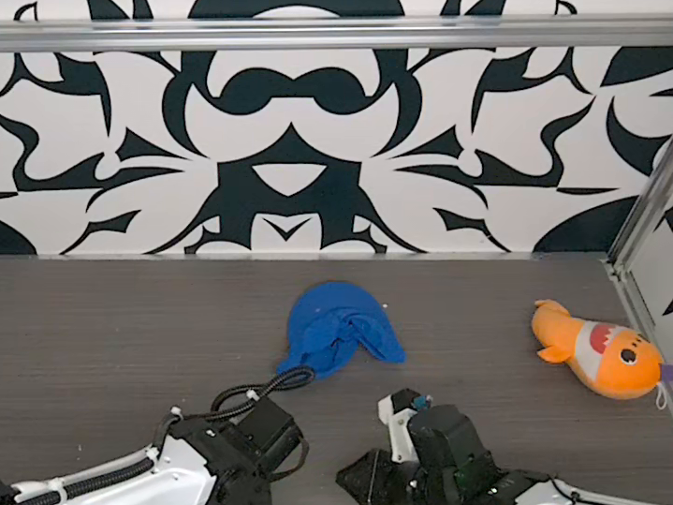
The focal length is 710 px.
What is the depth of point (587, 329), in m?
1.047
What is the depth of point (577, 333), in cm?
104.9
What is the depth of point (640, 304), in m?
1.249
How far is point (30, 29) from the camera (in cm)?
96.5
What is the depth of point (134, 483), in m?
0.555
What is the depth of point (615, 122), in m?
1.092
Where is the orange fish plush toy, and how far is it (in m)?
(617, 361), 0.998 m
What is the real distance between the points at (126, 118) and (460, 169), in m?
0.541
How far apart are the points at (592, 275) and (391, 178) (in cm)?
41.1
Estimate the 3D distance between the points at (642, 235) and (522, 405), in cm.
41.8
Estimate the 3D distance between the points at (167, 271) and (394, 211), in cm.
41.2
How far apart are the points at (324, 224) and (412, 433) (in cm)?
58.5
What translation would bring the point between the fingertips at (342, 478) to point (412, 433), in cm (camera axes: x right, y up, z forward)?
5.3, 8.2, -16.9
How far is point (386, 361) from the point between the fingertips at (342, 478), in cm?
24.3
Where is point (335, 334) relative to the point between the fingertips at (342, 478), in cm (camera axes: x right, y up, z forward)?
1.0, 18.2, 16.6
